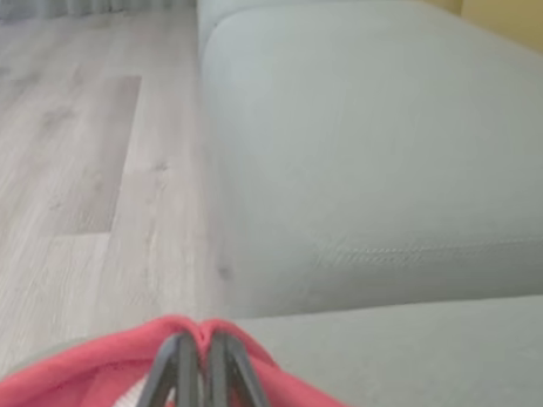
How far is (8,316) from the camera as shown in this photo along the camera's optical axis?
0.97 m

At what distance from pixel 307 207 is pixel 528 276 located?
0.714 feet

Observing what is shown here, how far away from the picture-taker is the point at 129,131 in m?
1.77

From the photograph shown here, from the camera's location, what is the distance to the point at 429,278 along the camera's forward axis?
54.7 centimetres

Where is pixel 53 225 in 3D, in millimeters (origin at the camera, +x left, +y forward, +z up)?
(492, 1263, -47)

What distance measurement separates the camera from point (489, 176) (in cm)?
62.3

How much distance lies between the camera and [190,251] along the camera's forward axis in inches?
45.82

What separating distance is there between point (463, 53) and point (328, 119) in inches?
12.58

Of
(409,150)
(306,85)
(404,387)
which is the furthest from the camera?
(306,85)

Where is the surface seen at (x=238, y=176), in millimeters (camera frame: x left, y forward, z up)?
(46, 811, 36)

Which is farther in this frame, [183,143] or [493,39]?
[183,143]

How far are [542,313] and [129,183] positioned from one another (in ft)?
3.87

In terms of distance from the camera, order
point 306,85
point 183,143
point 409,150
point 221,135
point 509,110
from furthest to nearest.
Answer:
1. point 183,143
2. point 221,135
3. point 306,85
4. point 509,110
5. point 409,150

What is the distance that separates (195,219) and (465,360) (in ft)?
3.18

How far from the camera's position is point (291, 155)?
71.9 cm

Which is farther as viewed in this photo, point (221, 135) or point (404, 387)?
point (221, 135)

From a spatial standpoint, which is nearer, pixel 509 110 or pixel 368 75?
pixel 509 110

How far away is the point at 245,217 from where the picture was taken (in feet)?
2.43

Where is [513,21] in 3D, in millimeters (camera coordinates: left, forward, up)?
(-488, 1305, 364)

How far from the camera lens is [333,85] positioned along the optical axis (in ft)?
2.90

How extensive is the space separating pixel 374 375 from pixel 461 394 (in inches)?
1.93

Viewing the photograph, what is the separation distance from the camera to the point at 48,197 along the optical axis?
138.2 centimetres

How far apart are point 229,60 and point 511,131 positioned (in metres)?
0.61
